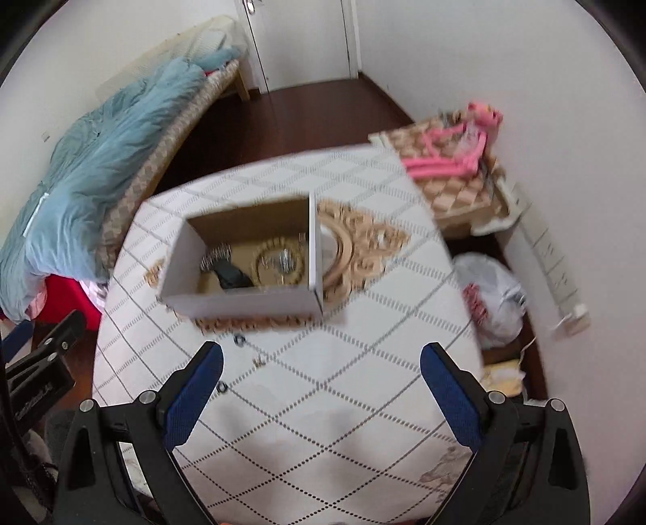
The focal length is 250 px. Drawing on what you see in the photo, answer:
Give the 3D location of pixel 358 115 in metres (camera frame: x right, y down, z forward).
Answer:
(0.241, -1.023, 1.359)

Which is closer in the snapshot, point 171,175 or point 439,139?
point 439,139

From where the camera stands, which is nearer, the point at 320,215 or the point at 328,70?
the point at 320,215

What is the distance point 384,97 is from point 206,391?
194.0cm

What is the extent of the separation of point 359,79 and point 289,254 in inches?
92.87

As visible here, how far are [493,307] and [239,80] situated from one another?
92.69 inches

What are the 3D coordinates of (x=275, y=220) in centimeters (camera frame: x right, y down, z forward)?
(-5.8, -6.8, 30.6)

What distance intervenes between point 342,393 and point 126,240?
1.634ft

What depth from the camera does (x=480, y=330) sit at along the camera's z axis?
549 millimetres

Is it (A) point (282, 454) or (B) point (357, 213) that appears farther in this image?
(B) point (357, 213)

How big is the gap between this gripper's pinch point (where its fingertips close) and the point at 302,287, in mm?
94

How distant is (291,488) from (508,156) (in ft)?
2.887

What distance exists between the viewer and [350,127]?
1.288 metres

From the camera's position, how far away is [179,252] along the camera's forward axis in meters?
0.279

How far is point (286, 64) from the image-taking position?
63.65 inches

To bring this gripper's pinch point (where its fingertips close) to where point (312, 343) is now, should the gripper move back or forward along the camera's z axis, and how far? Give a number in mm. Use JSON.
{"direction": "forward", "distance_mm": 132}

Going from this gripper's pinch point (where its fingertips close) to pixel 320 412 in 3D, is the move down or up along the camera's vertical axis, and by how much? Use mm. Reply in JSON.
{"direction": "down", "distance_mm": 103}

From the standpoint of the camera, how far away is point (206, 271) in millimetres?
323

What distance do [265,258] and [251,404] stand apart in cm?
18.3

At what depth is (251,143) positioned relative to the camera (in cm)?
132.4

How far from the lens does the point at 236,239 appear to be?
33.4 cm

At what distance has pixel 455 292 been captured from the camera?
0.874 ft

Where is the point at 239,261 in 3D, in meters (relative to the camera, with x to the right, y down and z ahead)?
(-0.112, -0.018, 0.327)

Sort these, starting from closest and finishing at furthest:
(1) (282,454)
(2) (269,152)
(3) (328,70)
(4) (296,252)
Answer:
(1) (282,454) → (4) (296,252) → (2) (269,152) → (3) (328,70)

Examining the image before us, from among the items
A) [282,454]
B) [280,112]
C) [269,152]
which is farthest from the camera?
[280,112]

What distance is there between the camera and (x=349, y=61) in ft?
5.371

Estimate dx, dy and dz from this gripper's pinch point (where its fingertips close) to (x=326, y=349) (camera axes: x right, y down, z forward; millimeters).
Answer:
(4, 43, 128)
